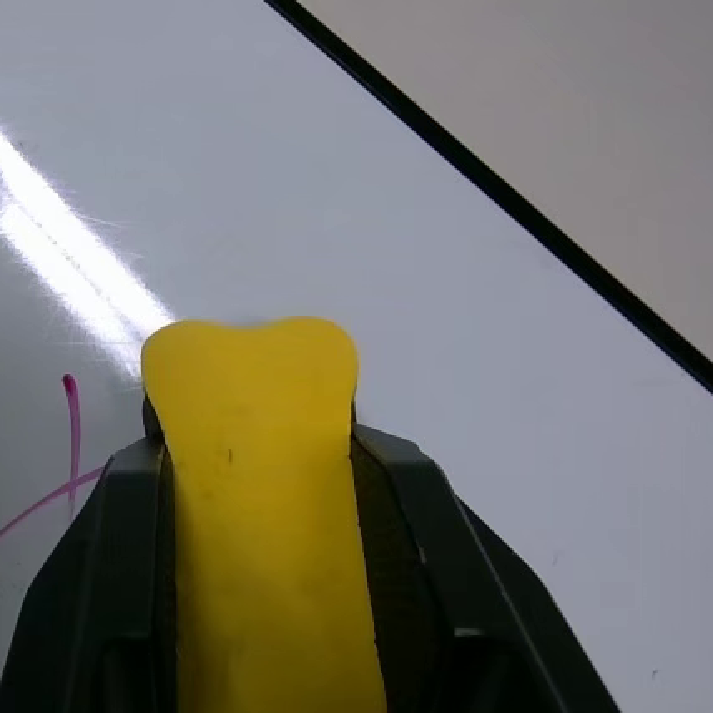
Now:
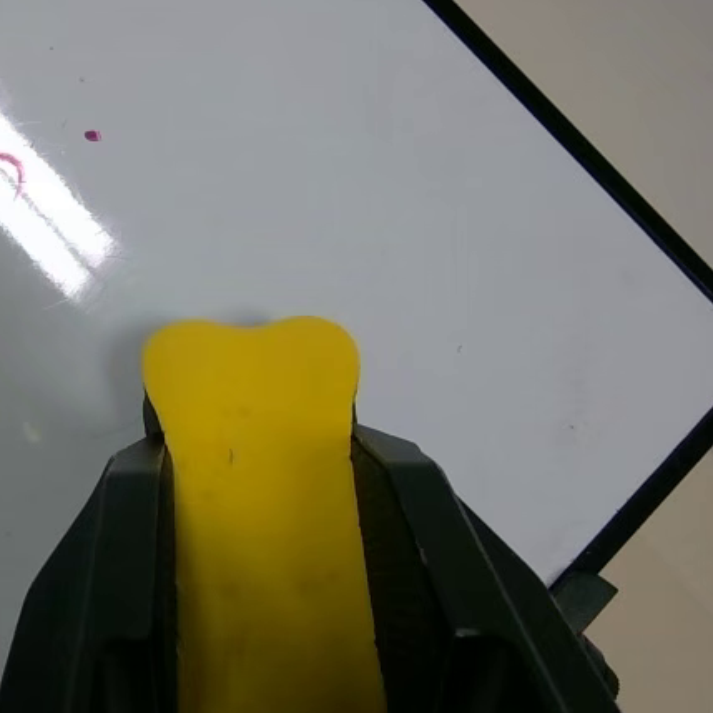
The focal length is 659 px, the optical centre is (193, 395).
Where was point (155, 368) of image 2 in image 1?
moved
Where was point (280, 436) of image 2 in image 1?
moved
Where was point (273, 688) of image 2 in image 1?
moved
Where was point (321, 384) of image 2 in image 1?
moved
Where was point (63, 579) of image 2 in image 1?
on the gripper
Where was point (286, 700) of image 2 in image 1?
moved
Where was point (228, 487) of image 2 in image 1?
moved
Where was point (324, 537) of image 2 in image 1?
moved
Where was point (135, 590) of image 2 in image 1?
on the gripper
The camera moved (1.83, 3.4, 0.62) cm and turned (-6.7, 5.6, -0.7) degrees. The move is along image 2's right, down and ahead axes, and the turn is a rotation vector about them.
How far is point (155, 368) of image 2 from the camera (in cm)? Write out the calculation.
Same point in image 1: it moved, so can't triangulate
Depth by eye ≈ 9.6 cm
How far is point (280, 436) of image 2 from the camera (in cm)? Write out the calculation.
Same point in image 1: it moved, so can't triangulate
Depth by eye ≈ 9.2 cm
